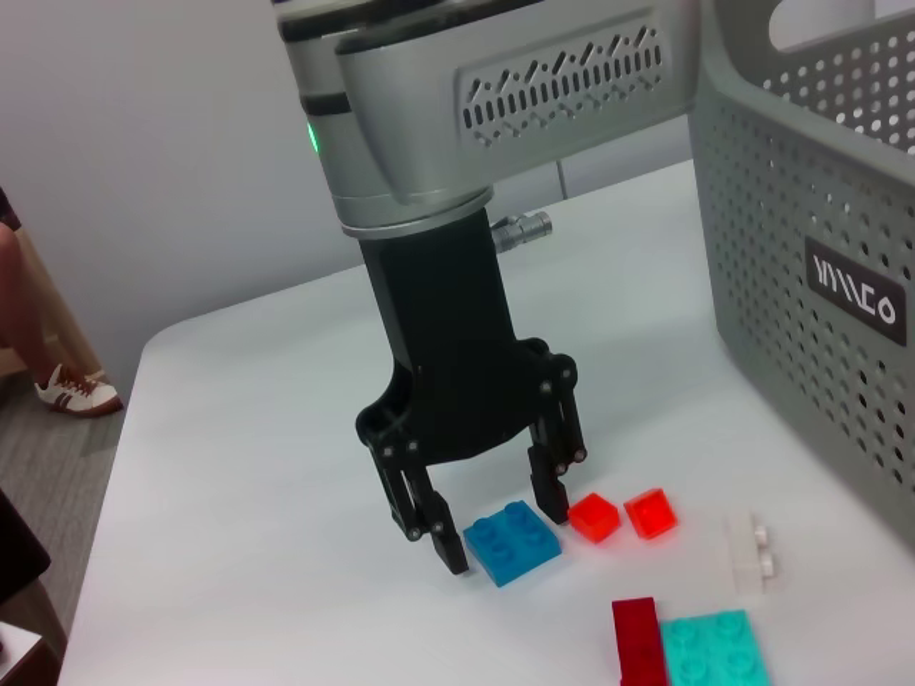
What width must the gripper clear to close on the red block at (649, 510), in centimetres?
1.7 cm

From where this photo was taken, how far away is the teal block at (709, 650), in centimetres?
30.3 cm

